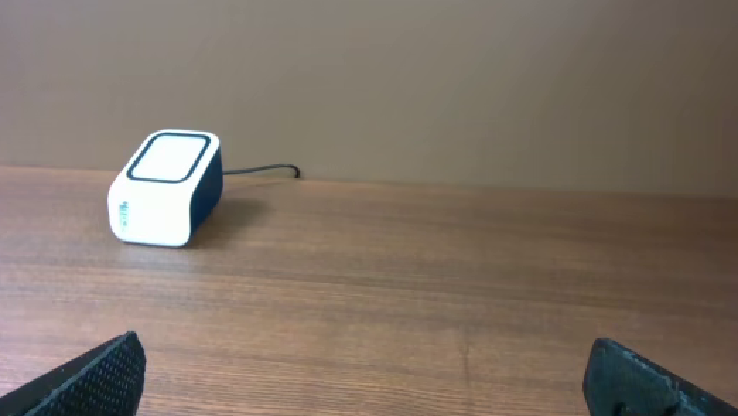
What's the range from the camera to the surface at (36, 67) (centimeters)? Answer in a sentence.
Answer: Relative to the camera, the surface at (36, 67) sits at a depth of 58.3 centimeters.
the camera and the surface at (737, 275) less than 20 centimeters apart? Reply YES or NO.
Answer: NO
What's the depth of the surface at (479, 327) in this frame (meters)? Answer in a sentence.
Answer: From the viewpoint of this photo, the surface at (479, 327) is 0.382 meters away.
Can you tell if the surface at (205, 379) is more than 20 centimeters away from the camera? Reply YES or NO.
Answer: YES
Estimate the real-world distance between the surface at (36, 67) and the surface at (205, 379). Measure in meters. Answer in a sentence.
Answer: The distance separating the surface at (36, 67) and the surface at (205, 379) is roughly 0.513 meters.
